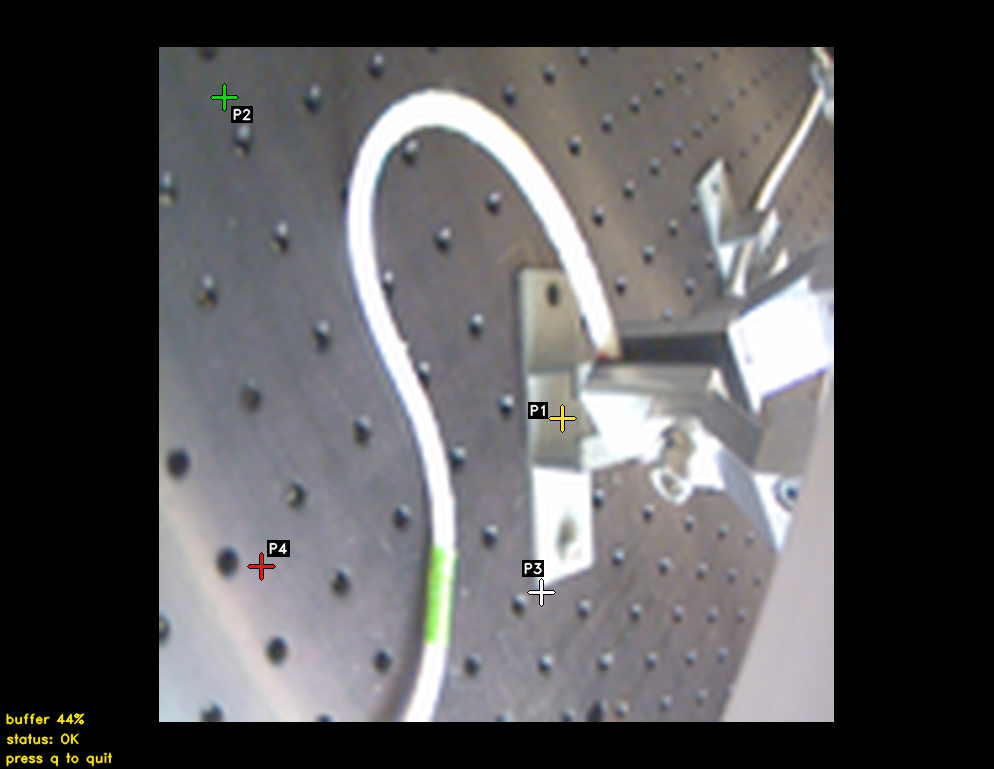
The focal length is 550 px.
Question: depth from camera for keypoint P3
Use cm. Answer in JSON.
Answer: {"estimate_cm": 20.4}

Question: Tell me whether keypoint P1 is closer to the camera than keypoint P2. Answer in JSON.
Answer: {"estimate": false}

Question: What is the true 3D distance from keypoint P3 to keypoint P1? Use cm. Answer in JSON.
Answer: {"estimate_cm": 5.2}

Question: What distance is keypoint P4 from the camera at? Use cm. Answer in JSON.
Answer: {"estimate_cm": 14.3}

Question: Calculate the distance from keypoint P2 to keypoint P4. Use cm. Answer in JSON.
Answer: {"estimate_cm": 10.1}

